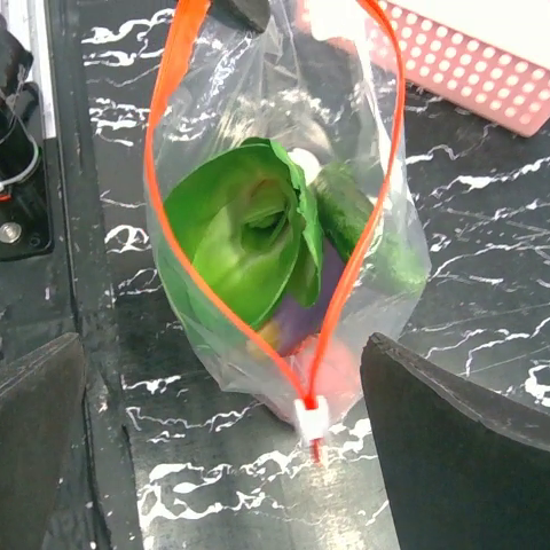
Question: sideways move needed to align with the pink perforated basket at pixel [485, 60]?
[1] left by 24.0 centimetres
[2] right by 24.0 centimetres
Answer: 2

Question: How far ahead along the tool axis is the pink perforated basket from the TCP?
[1] 53.5 centimetres
[2] 34.3 centimetres
Answer: 2

